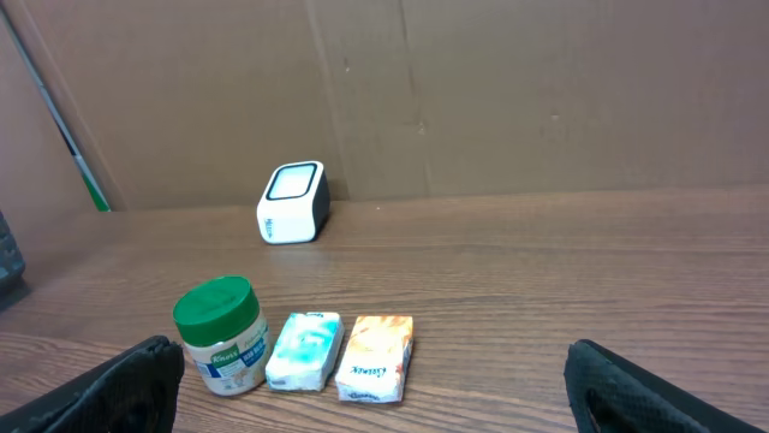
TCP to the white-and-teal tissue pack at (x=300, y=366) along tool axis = 17.0 cm
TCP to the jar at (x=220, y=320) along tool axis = 17.1 cm
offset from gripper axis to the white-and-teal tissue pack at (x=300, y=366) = left 6.8 cm and down 17.7 cm
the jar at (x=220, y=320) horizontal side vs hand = left
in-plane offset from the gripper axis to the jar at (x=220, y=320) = left 12.8 cm and down 13.2 cm
